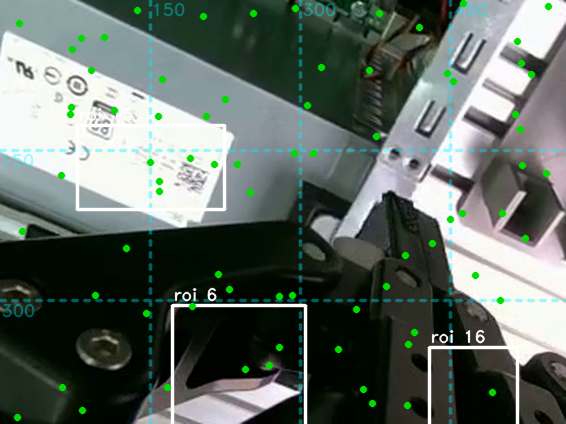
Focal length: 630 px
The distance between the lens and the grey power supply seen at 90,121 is 22.2 cm.
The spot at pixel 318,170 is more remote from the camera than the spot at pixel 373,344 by 12.1 cm.
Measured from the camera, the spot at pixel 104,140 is 22.4 cm away.
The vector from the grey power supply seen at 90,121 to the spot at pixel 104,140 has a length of 0.7 cm.
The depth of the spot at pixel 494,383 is 9.7 cm.
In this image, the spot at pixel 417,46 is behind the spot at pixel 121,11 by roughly 4.2 cm.
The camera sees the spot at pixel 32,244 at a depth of 9.0 cm.
